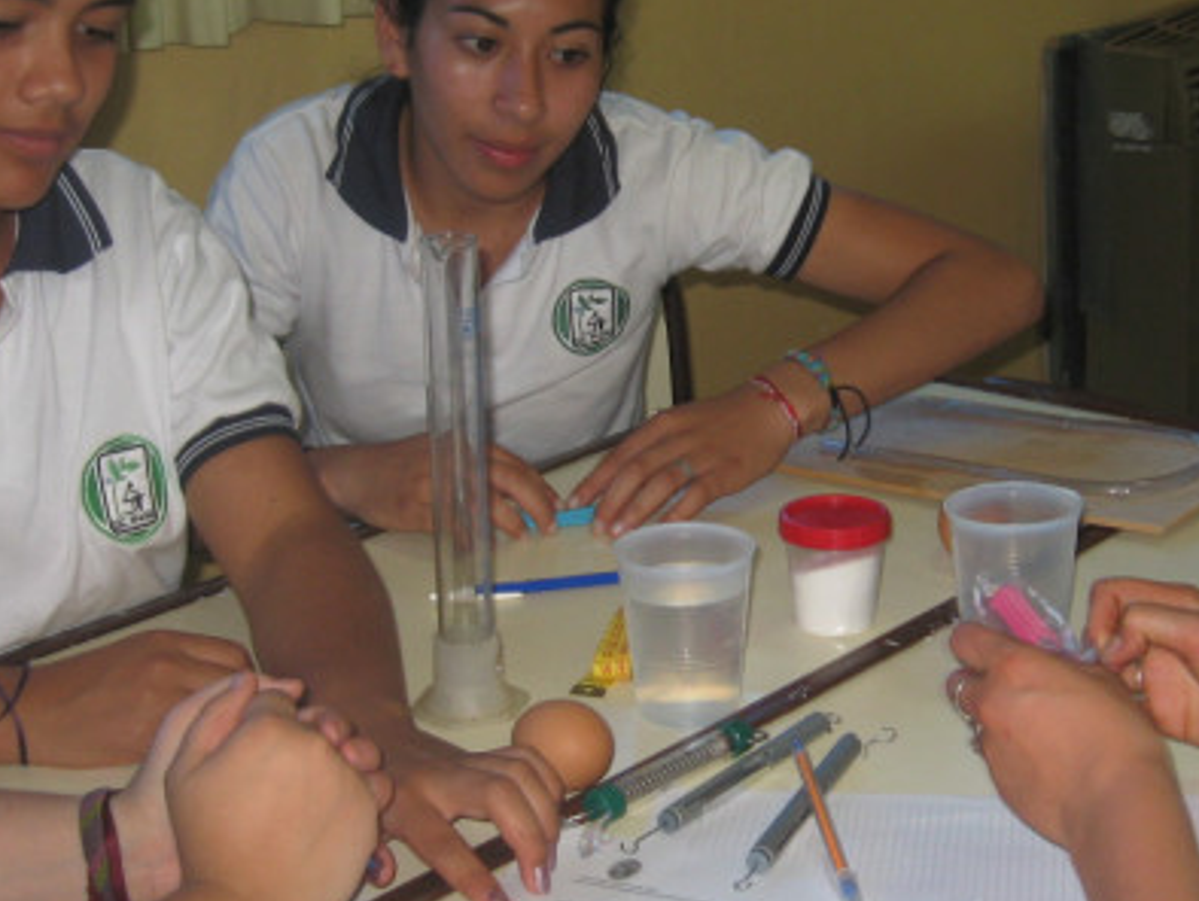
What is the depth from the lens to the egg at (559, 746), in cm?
120.5
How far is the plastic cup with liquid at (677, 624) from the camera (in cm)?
131.3
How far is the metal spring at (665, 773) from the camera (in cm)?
119.1
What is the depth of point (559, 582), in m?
1.517
